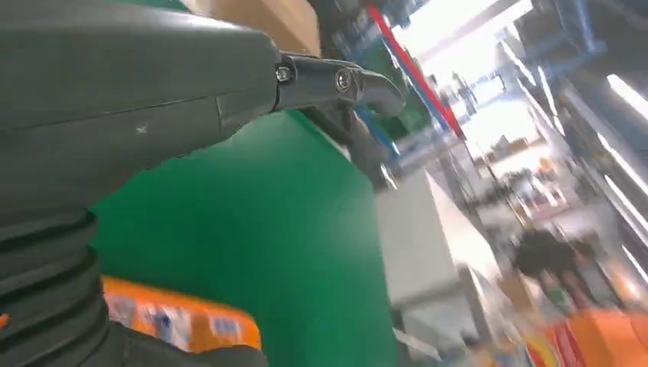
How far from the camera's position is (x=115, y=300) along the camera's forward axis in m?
0.260

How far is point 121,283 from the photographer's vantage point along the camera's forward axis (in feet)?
0.900

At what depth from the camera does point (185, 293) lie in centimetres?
32.4
